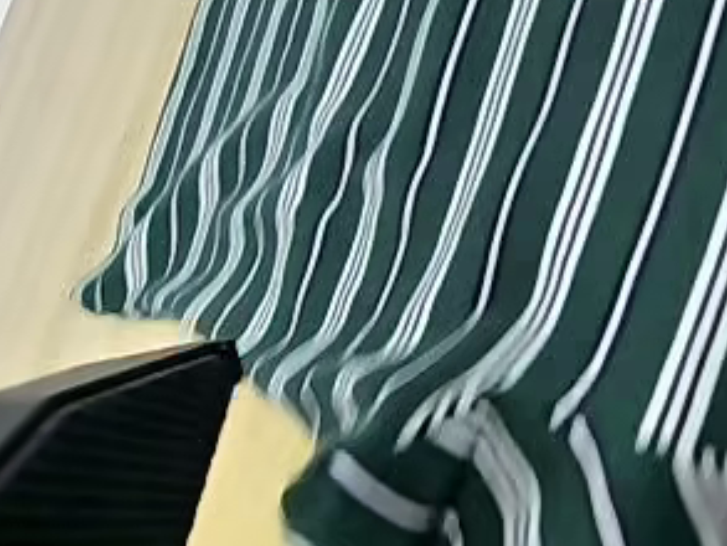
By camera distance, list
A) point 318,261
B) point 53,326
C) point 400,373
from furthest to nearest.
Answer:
point 53,326, point 318,261, point 400,373

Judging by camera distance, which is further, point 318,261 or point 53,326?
point 53,326

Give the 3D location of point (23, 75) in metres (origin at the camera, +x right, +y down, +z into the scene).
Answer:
(-0.239, -0.142, 0.614)

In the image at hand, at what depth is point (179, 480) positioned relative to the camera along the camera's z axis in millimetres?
89

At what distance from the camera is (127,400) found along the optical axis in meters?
0.08

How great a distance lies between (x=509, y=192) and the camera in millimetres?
164

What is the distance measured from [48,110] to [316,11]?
30.4 centimetres

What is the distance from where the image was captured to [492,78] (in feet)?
0.59

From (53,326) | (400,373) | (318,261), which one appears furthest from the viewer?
(53,326)

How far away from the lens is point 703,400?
0.11 m

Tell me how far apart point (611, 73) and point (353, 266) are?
8.6cm

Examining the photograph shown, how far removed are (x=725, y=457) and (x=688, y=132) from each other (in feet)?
0.21

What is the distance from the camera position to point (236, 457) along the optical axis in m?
0.22

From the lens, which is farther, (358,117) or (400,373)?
(358,117)

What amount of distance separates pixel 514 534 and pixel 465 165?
0.308 feet

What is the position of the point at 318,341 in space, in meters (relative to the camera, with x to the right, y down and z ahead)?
(-0.011, 0.018, 0.205)

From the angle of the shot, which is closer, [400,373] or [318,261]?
[400,373]

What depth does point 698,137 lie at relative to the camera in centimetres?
12.8

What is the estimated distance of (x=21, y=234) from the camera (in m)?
0.48

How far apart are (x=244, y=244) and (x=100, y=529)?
0.600 feet

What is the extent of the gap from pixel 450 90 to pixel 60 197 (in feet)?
1.00

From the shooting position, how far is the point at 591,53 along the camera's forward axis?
0.16 m

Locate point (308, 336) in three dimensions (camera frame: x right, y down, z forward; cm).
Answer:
(-1.4, 1.7, 20.9)
